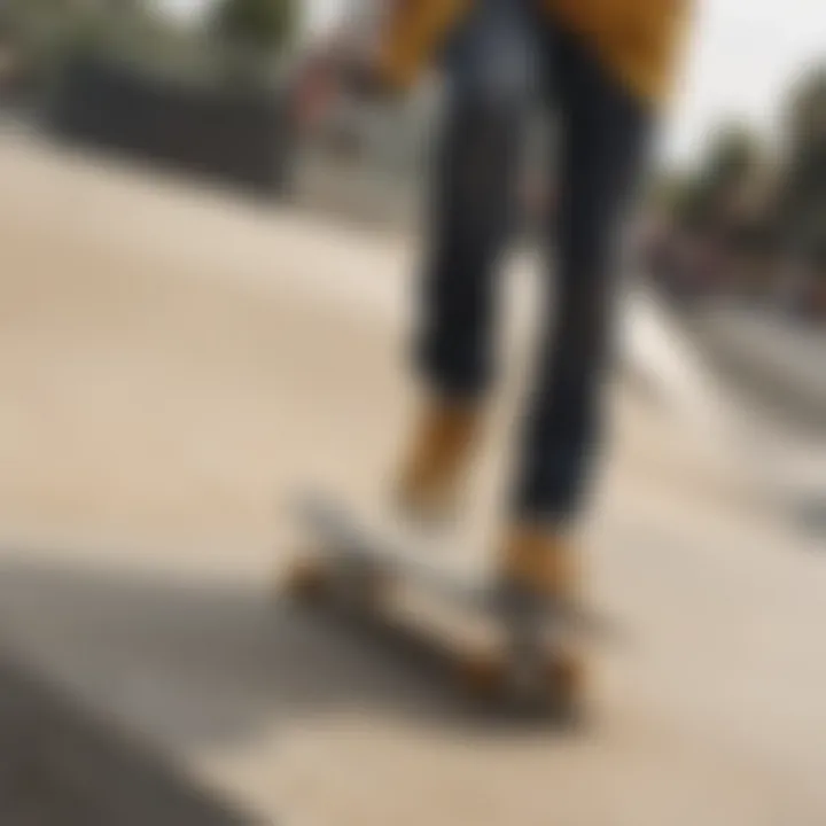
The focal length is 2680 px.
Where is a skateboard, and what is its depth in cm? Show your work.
Position in the image: (473, 665)
Edge pixels: (296, 514), (581, 691)
Size in the image = √((581 − 296)² + (691 − 514)²) = 335 px
Actual size ≈ 57.1 cm
Distance from the camera = focal length × actual size / size in the image = 2680 × 57.1 / 335 = 456.8 cm
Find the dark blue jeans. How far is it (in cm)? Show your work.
Position in the image: (569, 234)
Edge pixels: (528, 0), (537, 519)
Size in the image = √((537 − 528)² + (519 − 0)²) = 519 px
Actual size ≈ 86.6 cm
Distance from the camera = focal length × actual size / size in the image = 2680 × 86.6 / 519 = 447.2 cm
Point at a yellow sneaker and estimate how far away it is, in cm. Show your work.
Position in the image: (438, 460)
Edge pixels: (419, 519), (457, 403)
Size in the image = √((457 − 419)² + (519 − 403)²) = 122 px
Actual size ≈ 21.7 cm
Distance from the camera = focal length × actual size / size in the image = 2680 × 21.7 / 122 = 476.7 cm
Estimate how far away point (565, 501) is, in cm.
449.8
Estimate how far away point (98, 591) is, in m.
4.63
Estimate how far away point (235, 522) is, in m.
5.40
